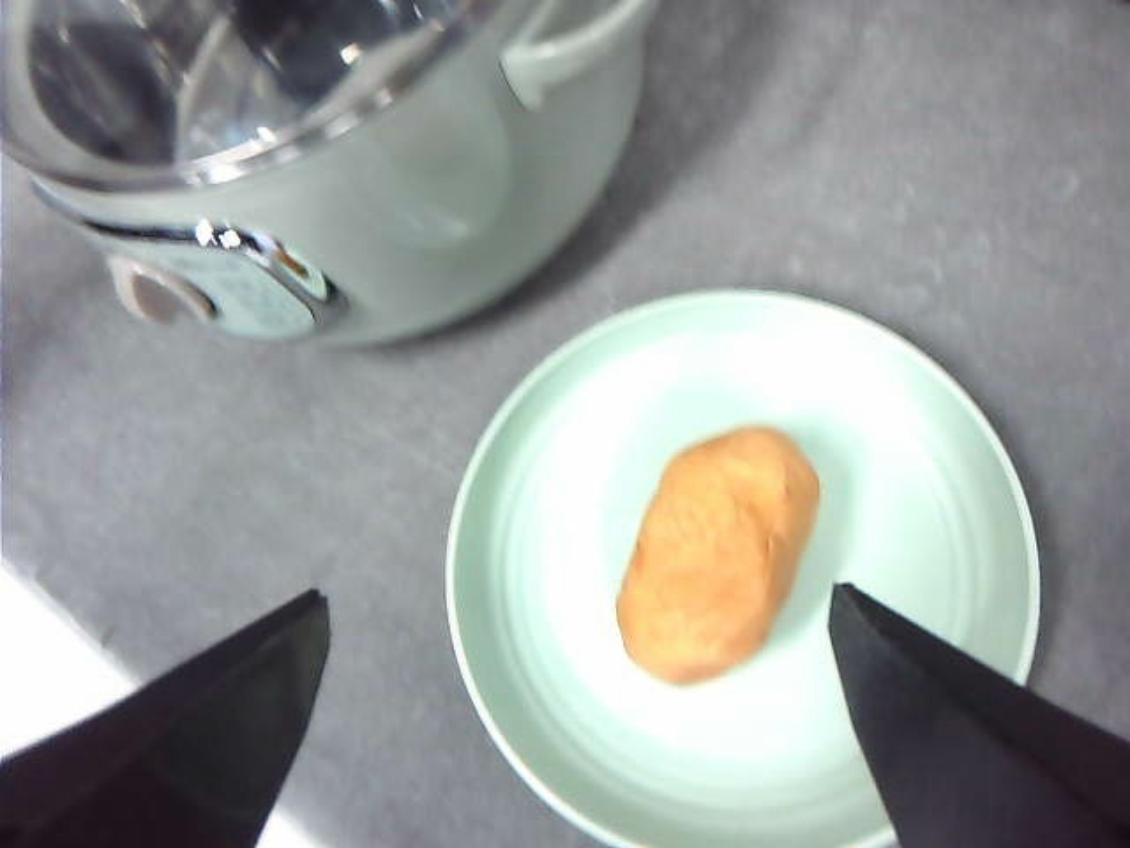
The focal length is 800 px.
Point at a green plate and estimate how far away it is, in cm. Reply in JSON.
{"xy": [744, 758], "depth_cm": 27.3}
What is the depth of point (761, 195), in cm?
34.8
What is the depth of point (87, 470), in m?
0.390
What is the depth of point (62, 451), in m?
0.397
